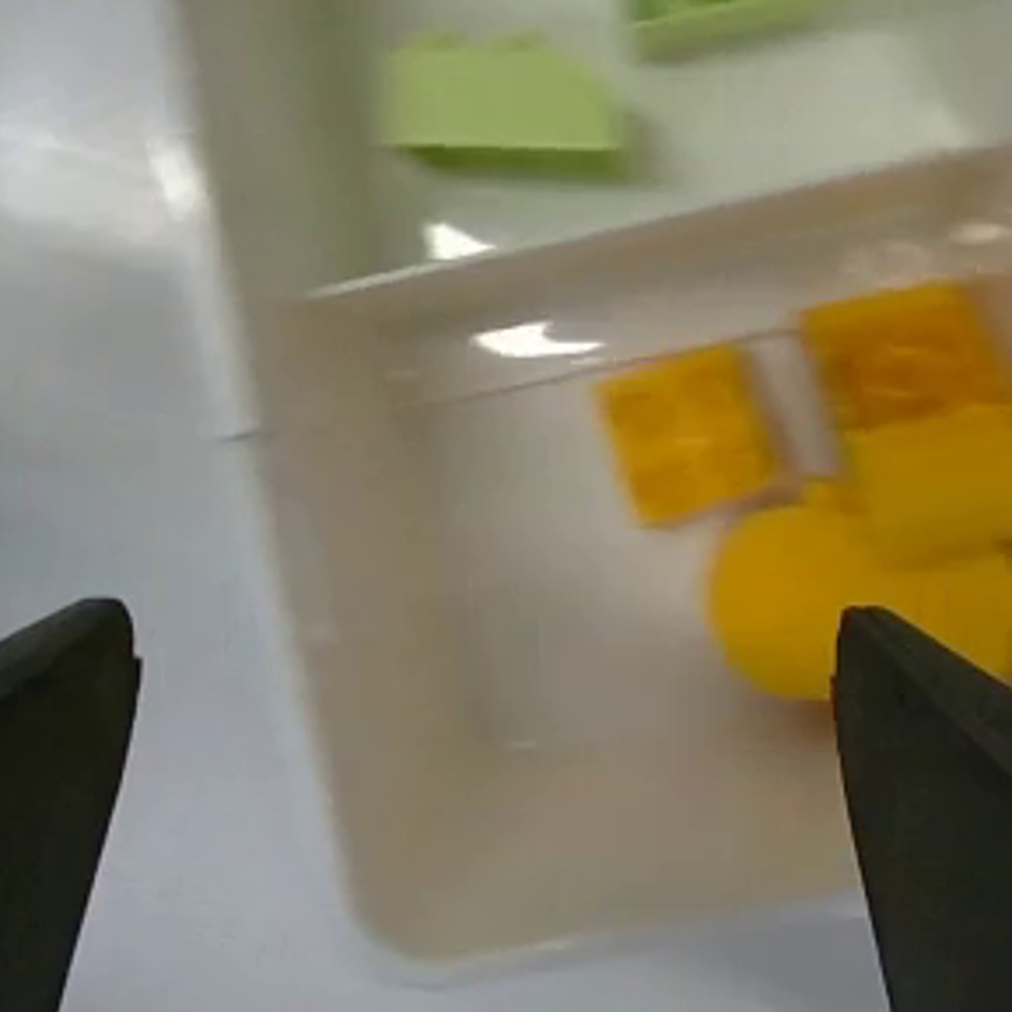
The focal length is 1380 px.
<question>Which direction must the yellow lego at pixel (684, 418) be moved, horizontally, to be centred in the photograph?
A: left
B: right</question>
<answer>A: left</answer>
<question>From this view, does the yellow lego at pixel (684, 418) appear wider than 1.6 cm?
A: No
B: Yes</question>
<answer>B: Yes</answer>
